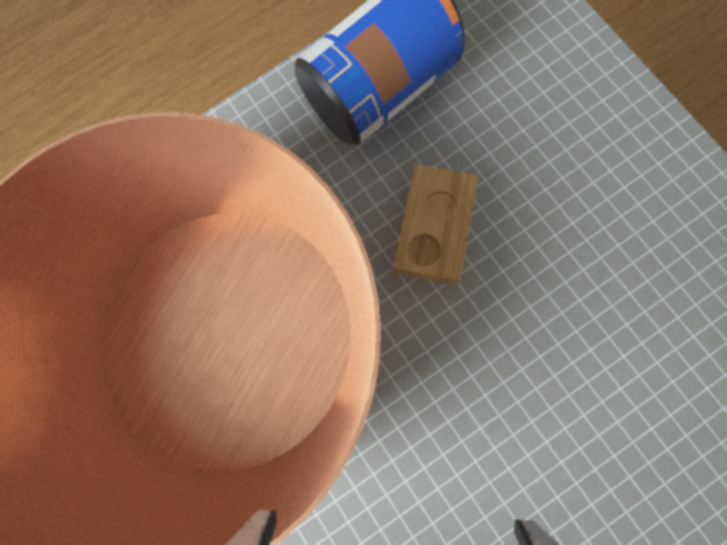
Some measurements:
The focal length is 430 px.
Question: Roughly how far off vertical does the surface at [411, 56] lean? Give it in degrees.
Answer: 45

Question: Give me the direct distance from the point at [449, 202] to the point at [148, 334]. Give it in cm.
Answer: 25

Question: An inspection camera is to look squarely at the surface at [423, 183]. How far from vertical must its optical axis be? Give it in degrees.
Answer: 0

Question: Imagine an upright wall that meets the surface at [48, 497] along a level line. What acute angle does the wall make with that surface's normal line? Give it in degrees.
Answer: 81

